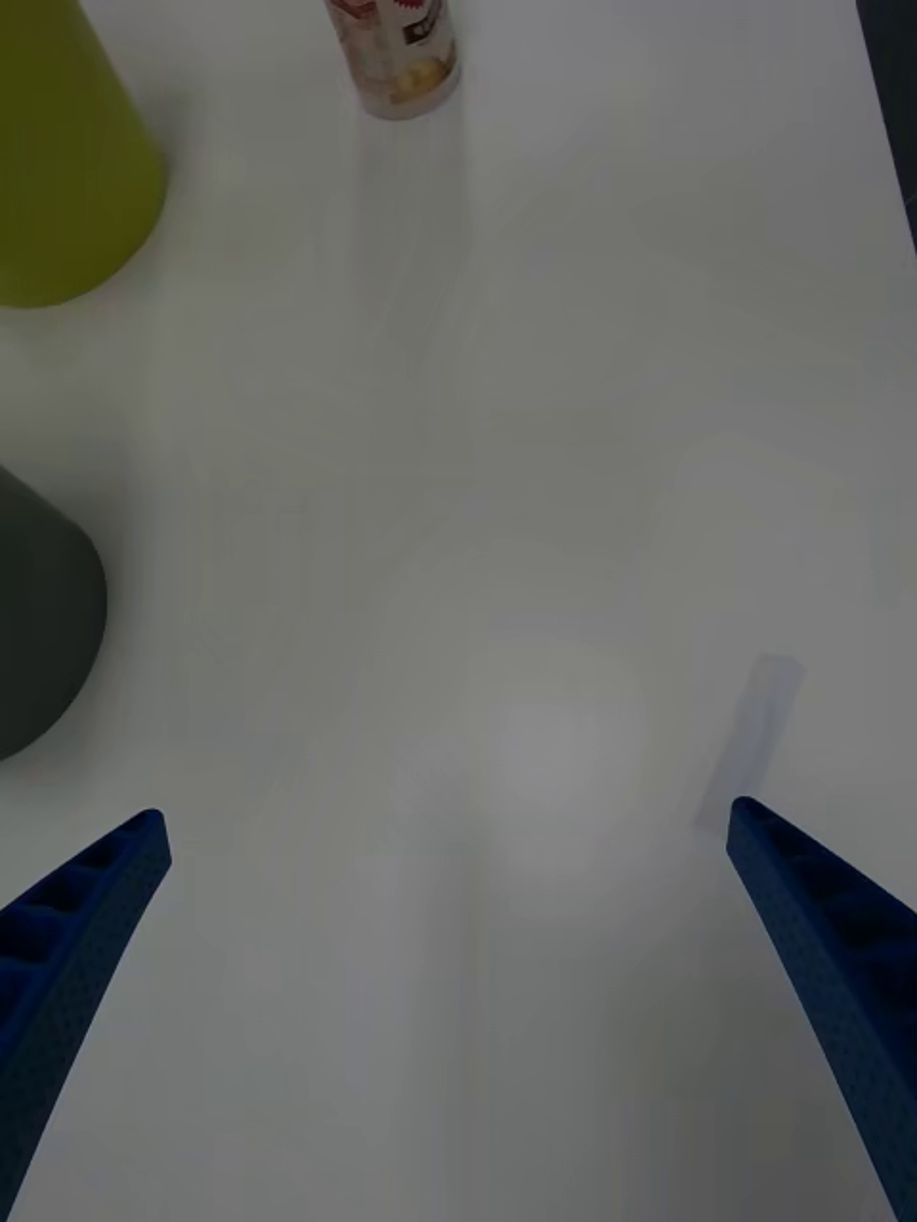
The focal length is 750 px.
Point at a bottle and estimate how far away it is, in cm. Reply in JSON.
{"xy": [392, 58], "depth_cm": 44.2}
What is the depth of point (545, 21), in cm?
47.8
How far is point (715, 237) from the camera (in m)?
0.41
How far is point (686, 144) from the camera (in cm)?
43.4
